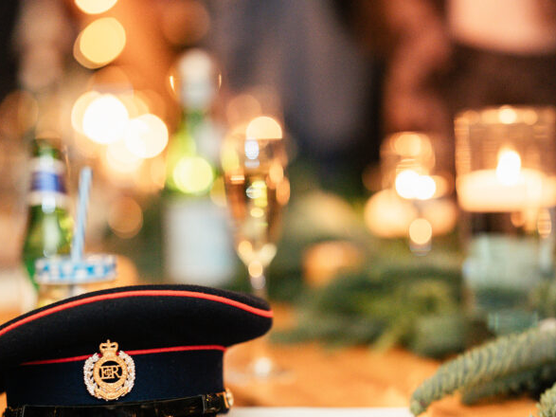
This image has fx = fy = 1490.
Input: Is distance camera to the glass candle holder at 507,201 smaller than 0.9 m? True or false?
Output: false
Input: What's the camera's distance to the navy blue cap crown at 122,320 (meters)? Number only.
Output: 1.092
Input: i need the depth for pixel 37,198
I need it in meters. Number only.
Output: 1.431
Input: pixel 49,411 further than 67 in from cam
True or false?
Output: false
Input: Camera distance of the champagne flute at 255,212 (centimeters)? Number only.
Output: 142.1
